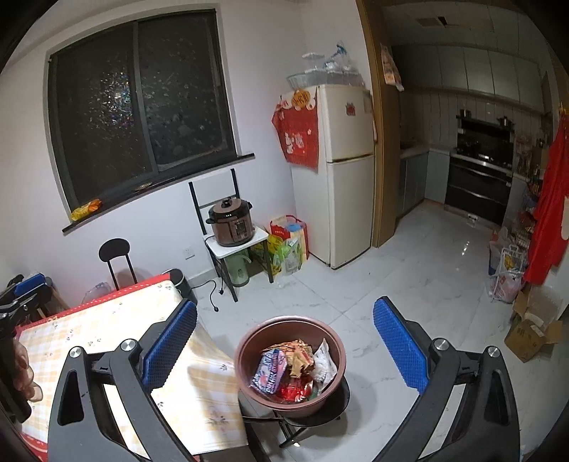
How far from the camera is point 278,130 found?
1576 mm

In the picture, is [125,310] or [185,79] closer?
[125,310]

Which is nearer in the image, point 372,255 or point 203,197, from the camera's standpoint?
point 203,197

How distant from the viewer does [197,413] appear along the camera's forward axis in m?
0.283

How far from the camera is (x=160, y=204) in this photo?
1361 mm

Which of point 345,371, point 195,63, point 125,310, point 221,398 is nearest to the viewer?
point 221,398

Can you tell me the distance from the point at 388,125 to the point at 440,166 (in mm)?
1433

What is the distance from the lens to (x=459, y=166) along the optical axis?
194.4 cm

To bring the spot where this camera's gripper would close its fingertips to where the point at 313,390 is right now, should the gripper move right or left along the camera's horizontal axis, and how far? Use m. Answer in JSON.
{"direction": "right", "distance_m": 0.076}

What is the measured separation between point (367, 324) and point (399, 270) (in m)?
0.617

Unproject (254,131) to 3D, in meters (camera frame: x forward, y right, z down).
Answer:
(1.553, -0.227, -0.813)

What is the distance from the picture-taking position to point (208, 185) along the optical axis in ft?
4.983

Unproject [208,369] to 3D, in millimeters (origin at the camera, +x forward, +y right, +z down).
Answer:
(401, -165, 296)

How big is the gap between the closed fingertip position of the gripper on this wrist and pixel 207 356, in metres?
0.443

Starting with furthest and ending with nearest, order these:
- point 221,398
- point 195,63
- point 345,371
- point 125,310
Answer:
point 195,63, point 345,371, point 125,310, point 221,398

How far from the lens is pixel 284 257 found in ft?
5.469

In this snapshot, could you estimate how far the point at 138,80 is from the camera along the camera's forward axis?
0.986 m

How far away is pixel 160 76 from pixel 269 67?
85.8 cm

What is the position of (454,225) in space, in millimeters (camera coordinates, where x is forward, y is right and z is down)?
(2028, 2041, -131)

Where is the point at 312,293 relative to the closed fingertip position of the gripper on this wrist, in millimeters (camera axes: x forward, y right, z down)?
(1419, 213, 374)

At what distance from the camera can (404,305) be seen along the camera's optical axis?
128.9cm

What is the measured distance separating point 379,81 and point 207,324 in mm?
2131

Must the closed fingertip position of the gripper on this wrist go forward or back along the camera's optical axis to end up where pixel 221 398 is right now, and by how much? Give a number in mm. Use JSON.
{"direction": "forward", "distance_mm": 250}

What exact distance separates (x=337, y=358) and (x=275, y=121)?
5.258 feet

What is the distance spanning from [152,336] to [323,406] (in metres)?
0.687

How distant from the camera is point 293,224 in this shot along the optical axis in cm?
186.4

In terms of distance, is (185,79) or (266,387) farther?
(185,79)
